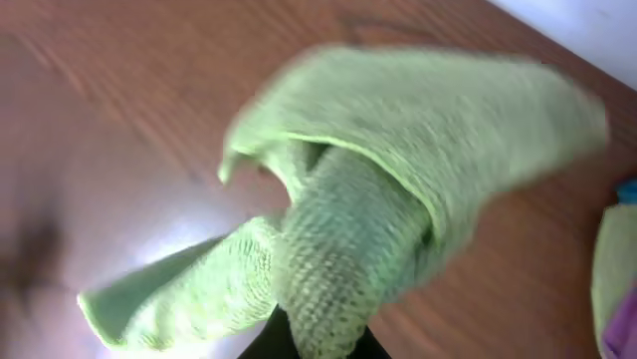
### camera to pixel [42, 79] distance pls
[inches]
about 15.4 inches

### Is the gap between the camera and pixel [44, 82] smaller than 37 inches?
yes

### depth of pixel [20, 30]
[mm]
about 399 millimeters

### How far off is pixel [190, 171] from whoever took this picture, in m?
about 0.366 meters

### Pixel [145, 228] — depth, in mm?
about 367 millimeters

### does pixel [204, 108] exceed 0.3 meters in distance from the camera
yes

